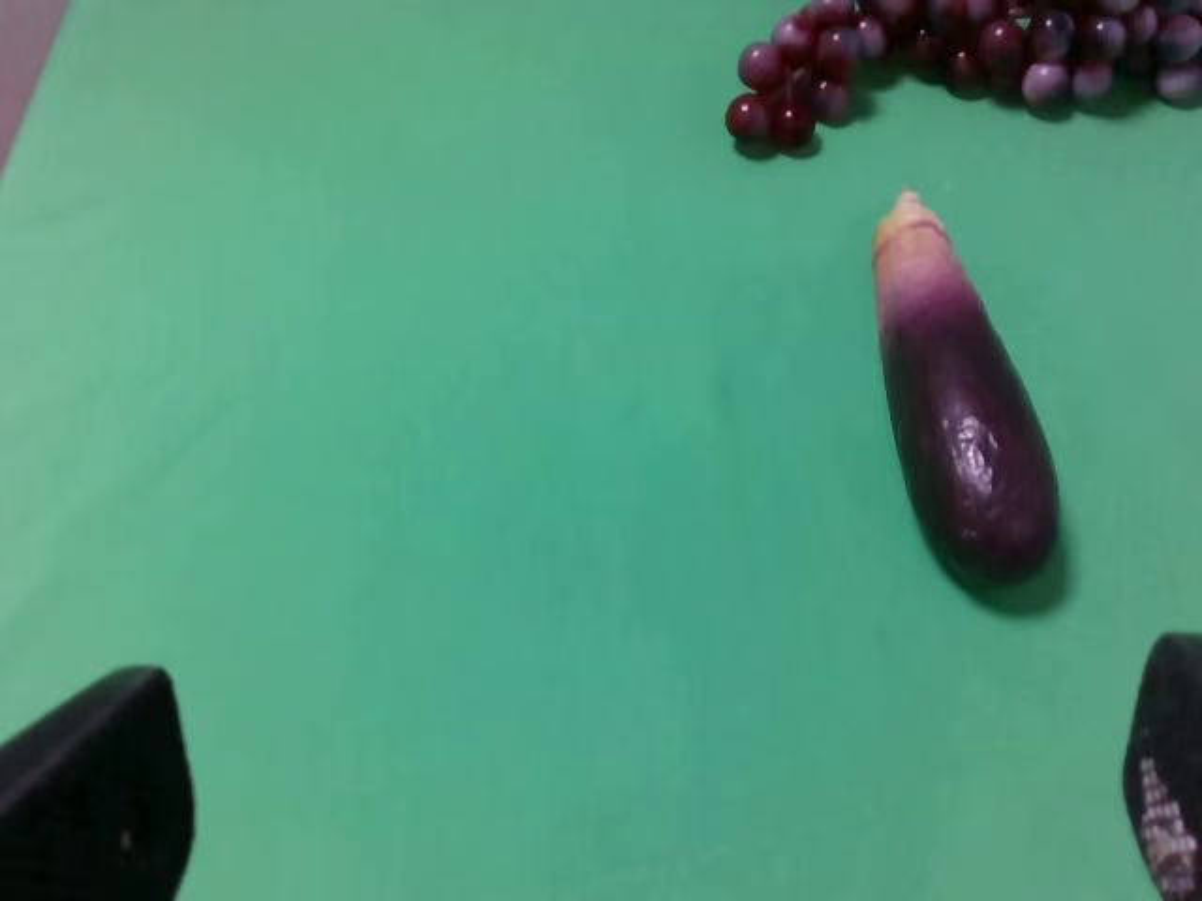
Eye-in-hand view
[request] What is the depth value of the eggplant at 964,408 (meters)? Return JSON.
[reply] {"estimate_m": 0.355}
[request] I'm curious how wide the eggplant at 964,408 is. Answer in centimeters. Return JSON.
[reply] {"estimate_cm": 4.0}
